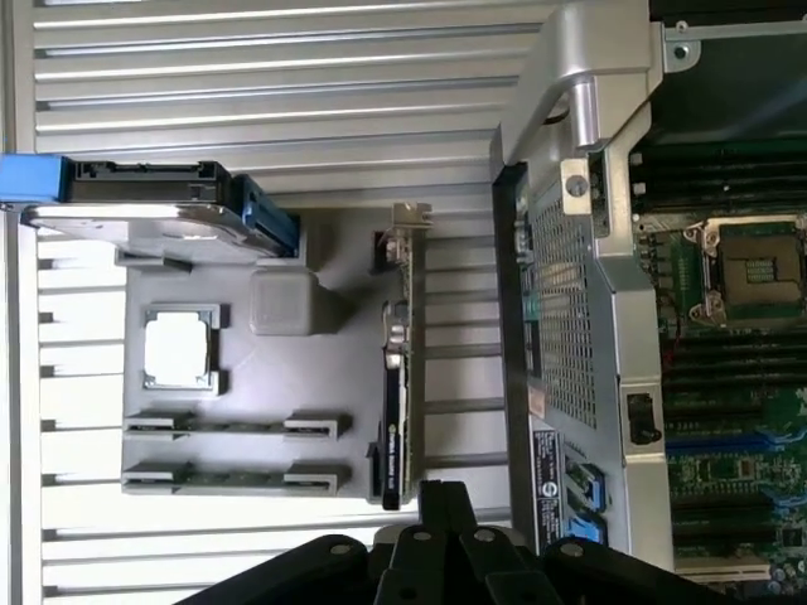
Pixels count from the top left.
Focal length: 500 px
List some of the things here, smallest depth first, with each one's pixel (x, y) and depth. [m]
silver computer case: [576, 114], 0.206 m
green motherboard: [720, 232], 0.344 m
silver CPU chip: [179, 344], 0.344 m

